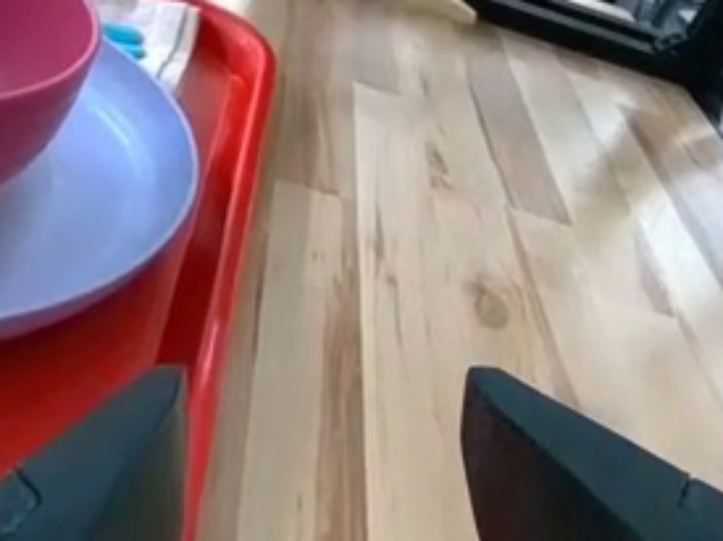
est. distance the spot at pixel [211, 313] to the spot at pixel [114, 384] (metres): 0.044
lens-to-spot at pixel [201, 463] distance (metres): 0.255
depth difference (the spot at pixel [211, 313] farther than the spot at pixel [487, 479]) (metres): 0.209
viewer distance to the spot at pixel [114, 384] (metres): 0.285
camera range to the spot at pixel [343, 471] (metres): 0.300
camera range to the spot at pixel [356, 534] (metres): 0.281
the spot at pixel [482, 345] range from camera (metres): 0.387
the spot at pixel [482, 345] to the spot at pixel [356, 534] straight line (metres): 0.131
